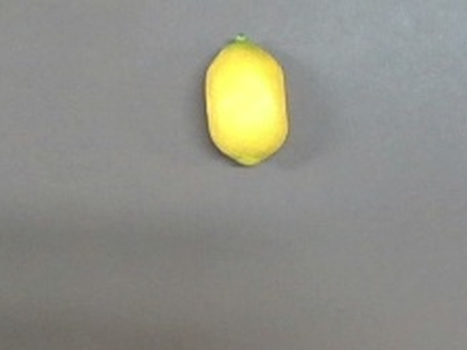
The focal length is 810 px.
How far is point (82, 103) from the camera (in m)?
0.622
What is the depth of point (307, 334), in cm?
64.4
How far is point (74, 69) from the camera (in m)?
0.618
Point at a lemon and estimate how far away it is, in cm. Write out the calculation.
Location: (244, 78)
Edges: (239, 36), (252, 162)
Span in pixels = sqrt((252 - 239)**2 + (162 - 36)**2) = 127 px
True span ~ 9.0 cm
Depth = focal length * true span / span in pixels = 810 * 9.0 / 127 = 57.4 cm
